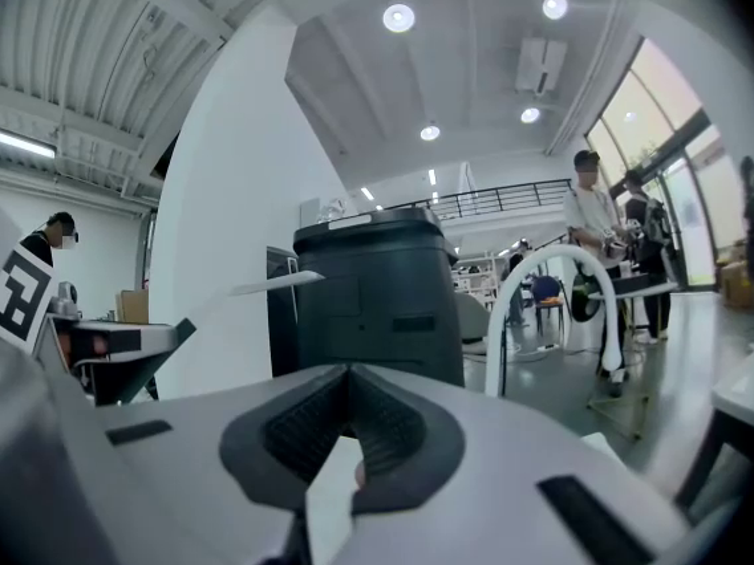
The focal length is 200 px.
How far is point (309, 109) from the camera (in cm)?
431.7
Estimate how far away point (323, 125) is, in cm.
481.3
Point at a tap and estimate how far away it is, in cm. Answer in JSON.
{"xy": [506, 292], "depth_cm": 18.6}
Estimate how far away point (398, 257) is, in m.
0.561
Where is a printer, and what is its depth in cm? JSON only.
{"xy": [377, 293], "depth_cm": 55.9}
